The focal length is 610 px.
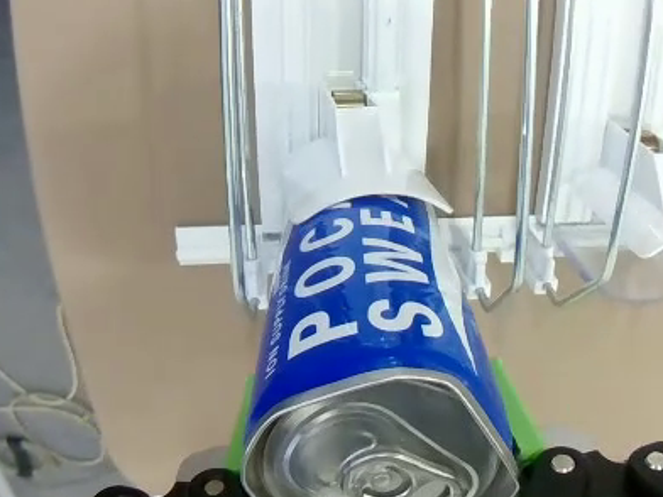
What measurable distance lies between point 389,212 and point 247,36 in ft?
0.34

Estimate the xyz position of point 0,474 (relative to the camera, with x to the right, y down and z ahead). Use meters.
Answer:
(-0.968, 0.659, 1.526)

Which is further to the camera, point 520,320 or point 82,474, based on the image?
point 82,474

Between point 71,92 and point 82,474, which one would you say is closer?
point 71,92

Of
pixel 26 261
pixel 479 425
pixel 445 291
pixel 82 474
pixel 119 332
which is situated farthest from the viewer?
pixel 82 474

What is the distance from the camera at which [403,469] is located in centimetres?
10.4

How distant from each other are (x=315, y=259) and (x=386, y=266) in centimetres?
1.8

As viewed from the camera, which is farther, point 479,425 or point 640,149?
point 640,149

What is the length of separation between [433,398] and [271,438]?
29 mm

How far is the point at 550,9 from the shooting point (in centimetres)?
21.0

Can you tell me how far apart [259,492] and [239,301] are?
161 millimetres

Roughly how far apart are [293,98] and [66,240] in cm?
11.6

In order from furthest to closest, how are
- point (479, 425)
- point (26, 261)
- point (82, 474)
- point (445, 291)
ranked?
point (82, 474), point (26, 261), point (445, 291), point (479, 425)

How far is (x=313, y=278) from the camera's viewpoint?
0.424 ft

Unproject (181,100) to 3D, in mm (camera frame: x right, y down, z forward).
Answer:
(-57, -56, 224)

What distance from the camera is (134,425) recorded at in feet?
0.97

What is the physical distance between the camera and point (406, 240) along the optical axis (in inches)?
5.38

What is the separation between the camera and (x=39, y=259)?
1244 mm

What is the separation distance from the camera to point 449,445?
102 millimetres

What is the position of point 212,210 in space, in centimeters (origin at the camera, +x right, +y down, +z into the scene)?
(-4.9, -1.5, 24.5)

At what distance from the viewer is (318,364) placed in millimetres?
104

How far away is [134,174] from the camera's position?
23.6 centimetres

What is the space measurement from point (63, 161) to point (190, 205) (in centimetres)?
5.6
